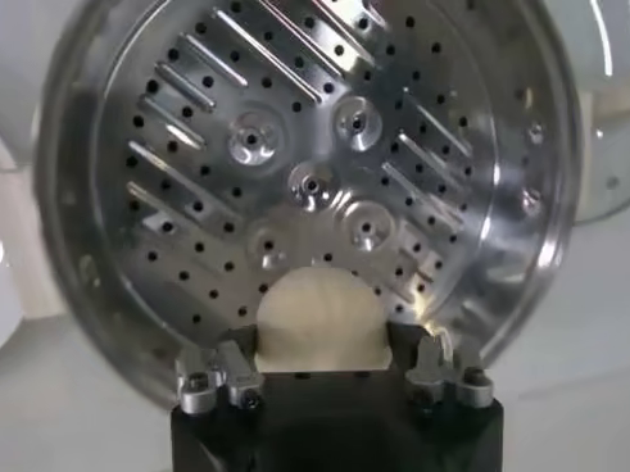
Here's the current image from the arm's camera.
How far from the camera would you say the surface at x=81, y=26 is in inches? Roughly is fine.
7 inches
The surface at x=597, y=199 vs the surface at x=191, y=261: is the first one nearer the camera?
nope
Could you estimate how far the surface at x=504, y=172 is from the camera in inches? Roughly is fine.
12 inches
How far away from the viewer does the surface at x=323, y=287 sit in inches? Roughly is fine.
9 inches
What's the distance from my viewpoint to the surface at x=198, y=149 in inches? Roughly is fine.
11 inches
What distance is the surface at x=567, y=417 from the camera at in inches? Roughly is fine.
24 inches
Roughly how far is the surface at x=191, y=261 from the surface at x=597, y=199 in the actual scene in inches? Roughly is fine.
19 inches
